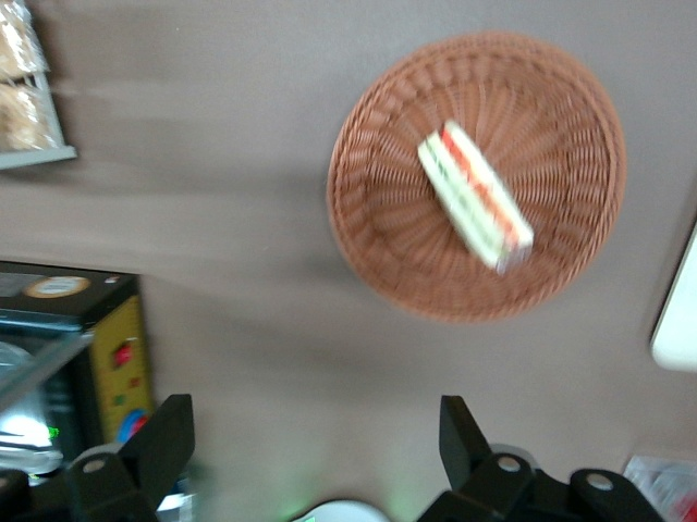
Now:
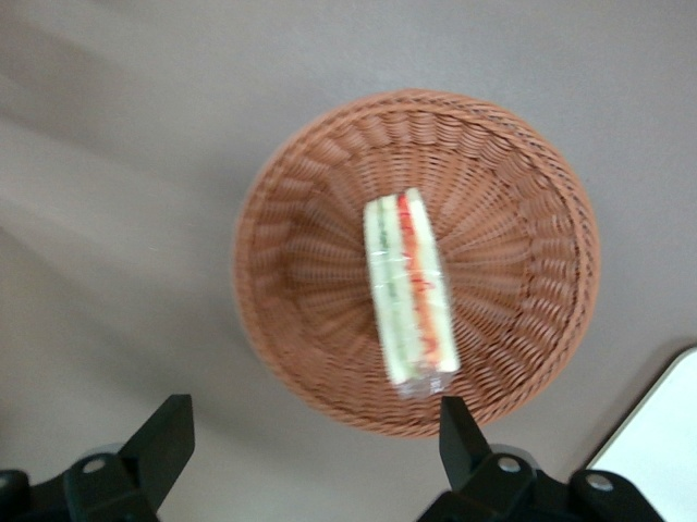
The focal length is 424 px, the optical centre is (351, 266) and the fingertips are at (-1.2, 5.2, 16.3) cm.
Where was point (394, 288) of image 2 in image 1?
[464, 200]
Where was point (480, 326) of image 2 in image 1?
[539, 209]
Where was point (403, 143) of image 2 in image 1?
[428, 91]
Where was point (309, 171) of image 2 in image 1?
[364, 141]
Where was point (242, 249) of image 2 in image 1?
[338, 217]
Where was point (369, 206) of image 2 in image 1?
[420, 147]
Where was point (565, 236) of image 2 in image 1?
[583, 111]
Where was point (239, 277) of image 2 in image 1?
[342, 240]
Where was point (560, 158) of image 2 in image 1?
[555, 53]
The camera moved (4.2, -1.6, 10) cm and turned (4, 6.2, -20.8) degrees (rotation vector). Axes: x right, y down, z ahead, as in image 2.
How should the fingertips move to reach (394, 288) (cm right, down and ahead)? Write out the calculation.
In image 1: (464, 200)
Lens distortion: small
Corrected for the turn = (464, 200) rotated by (-4, -6.2, 20.8) degrees = (427, 266)
Disparity in x = 427 - 394 = 33 px
Pixels from centre = 427 - 351 = 76 px
Depth = (focal length * move right - pixels from centre * move ahead) / disparity = (424 * 4.2 - 76 * 10) / 33 = (1780.8 - 760) / 33 = 1020.8 / 33 = 30.9 cm
Right of the camera = (x - centre x) * depth / focal length = (394 - 351) * 30.9 / 424 = 3.1 cm
Down from the camera = (y - centre y) * depth / focal length = (288 - 266) * 30.9 / 424 = 1.6 cm
Offset = (right, down, depth) - fingertips = (3.1, 1.6, 30.9) - (-1.2, 5.2, 16.3) = (4.3, -3.6, 14.6) cm
Between the fingers? no
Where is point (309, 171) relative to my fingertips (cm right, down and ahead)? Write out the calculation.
In image 1: (364, 141)
Lens distortion: small
Corrected for the turn = (364, 141) rotated by (-4, -6.2, 20.8) degrees = (357, 177)
Disparity in x = 357 - 309 = 48 px
Pixels from centre = 357 - 351 = 6 px
Depth = (focal length * move right - pixels from centre * move ahead) / disparity = (424 * 4.2 - 6 * 10) / 48 = (1780.8 - 60) / 48 = 1720.8 / 48 = 35.9 cm
Right of the camera = (x - centre x) * depth / focal length = (309 - 351) * 35.9 / 424 = -3.6 cm
Down from the camera = (y - centre y) * depth / focal length = (171 - 266) * 35.9 / 424 = -8.0 cm
Offset = (right, down, depth) - fingertips = (-3.6, -8.0, 35.9) - (-1.2, 5.2, 16.3) = (-2.4, -13.2, 19.6) cm
Between the fingers? no
